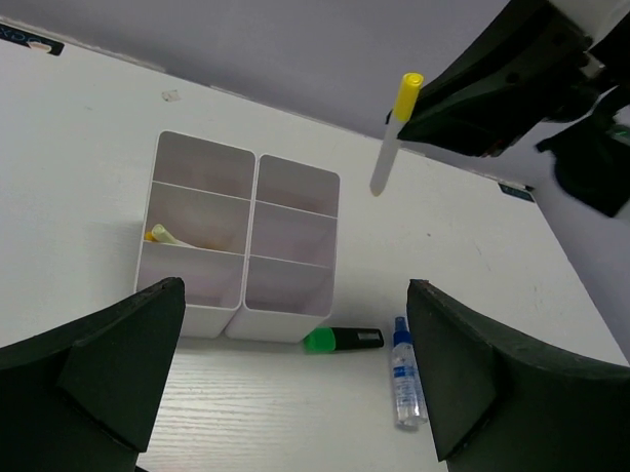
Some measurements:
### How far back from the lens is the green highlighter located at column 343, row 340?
About 46.6 cm from the camera.

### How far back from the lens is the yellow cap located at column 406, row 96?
About 25.1 cm from the camera.

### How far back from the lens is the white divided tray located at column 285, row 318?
About 39.5 cm from the camera.

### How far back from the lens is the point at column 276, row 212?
About 41.3 cm from the camera.

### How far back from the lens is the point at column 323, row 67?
About 69.0 cm from the camera.

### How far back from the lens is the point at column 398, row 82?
About 72.6 cm from the camera.

